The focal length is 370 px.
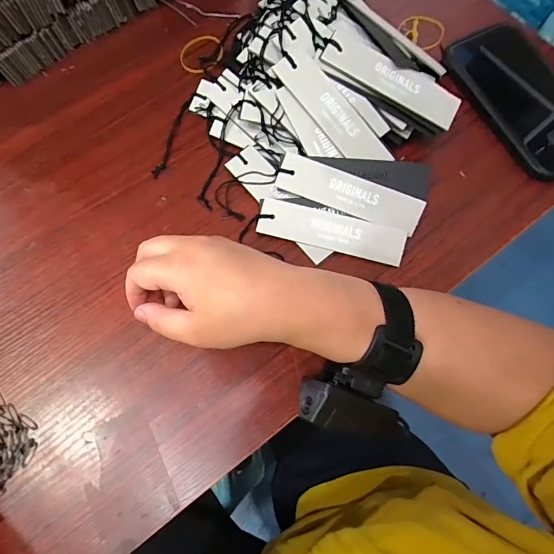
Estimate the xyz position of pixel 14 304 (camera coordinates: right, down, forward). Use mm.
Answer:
(-229, 24, 314)

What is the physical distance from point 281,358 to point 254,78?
0.247 m

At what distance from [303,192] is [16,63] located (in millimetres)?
319

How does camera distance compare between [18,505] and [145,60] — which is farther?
[145,60]

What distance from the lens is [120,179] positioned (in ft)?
1.152

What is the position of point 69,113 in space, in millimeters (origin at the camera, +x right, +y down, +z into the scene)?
(-217, -171, 378)

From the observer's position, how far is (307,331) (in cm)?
23.7

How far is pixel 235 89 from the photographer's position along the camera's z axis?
0.342m

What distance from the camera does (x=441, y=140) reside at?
368mm

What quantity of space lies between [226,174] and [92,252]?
14.1 cm

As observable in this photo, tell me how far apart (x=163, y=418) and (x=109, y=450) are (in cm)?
4.7

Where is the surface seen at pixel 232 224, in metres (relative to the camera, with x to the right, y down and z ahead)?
(-0.041, -0.048, 0.339)

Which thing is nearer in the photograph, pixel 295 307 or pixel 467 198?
pixel 295 307

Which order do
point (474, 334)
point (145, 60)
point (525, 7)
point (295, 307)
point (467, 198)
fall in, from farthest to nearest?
point (525, 7)
point (145, 60)
point (467, 198)
point (474, 334)
point (295, 307)

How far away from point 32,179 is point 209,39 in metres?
0.236

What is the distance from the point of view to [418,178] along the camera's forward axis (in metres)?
0.325

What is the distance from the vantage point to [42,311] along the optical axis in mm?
314

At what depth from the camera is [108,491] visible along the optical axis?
27.6 cm

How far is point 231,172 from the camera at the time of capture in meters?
0.344

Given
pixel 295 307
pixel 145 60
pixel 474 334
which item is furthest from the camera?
pixel 145 60

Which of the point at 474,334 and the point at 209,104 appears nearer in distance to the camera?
the point at 474,334

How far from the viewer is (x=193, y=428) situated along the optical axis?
28.5 cm

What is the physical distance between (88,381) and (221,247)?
0.530 ft
